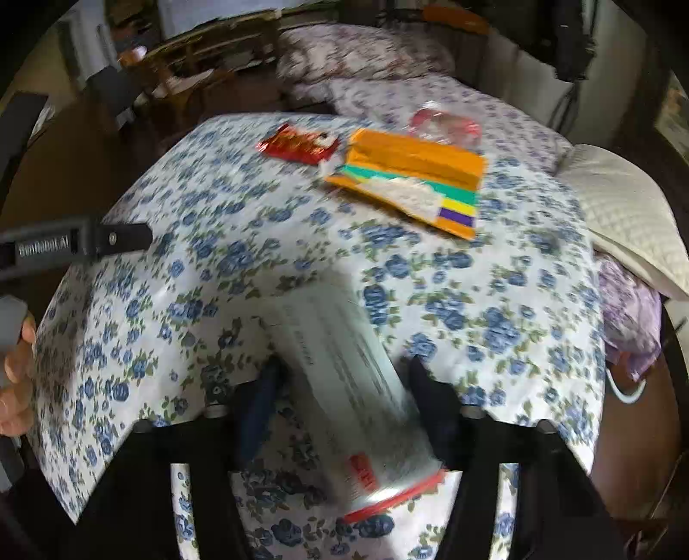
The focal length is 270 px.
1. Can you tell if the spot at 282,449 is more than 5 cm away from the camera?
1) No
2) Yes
2
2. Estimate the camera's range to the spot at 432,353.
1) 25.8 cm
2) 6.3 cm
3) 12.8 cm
3
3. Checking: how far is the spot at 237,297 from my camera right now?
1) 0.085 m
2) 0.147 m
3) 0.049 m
2
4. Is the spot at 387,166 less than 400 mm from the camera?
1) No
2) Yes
2
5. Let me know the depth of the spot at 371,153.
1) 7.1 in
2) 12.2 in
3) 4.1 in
1
